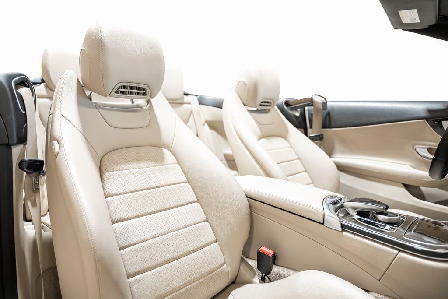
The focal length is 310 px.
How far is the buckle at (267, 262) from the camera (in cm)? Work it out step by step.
Edges: (265, 246), (264, 282)
True size ≈ 10.9 cm
Apparent size = sqrt((265 - 264)^2 + (282 - 246)^2) = 36 px
Depth = focal length * true size / apparent size = 310 * 10.9 / 36 = 93.9 cm
